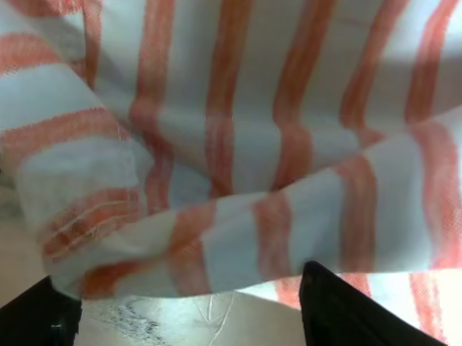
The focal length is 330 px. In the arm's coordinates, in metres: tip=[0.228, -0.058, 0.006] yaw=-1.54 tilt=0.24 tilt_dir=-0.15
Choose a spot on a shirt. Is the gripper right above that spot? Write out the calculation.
Shirt: pixel (263, 134)
Where the gripper would land: (181, 280)
Error right in the image: about 0.025 m
Error up in the image: about 0.041 m
Image right, in the arm's axes = (cos(yaw), sin(yaw)) = (cos(-1.54), sin(-1.54)) = (0.031, -1.000)
Image up, in the arm's axes = (-sin(yaw), cos(yaw)) = (1.000, 0.031)
Move = error right * image right + error up * image up = 0.025 * (0.031, -1.000) + 0.041 * (1.000, 0.031) = (0.042, -0.024) m
Target = tip + move = (0.228, -0.058) + (0.042, -0.024) = (0.270, -0.082) m
Length of the move = sqrt(0.042^2 + (-0.024)^2) = 0.048 m
Lined up (within 0.02 m)? 0.048 >= 0.02, so no
